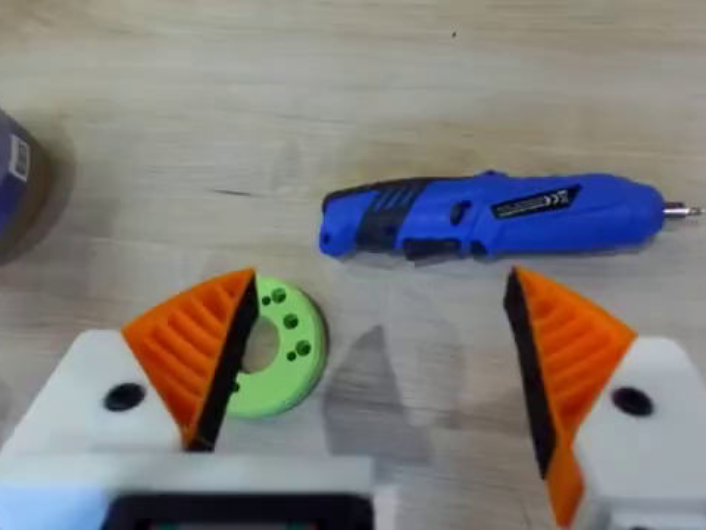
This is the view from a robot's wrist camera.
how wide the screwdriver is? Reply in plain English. To grasp the screwdriver, the gripper must open about 47 millimetres.
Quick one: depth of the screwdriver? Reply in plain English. The screwdriver is at a depth of 315 millimetres.
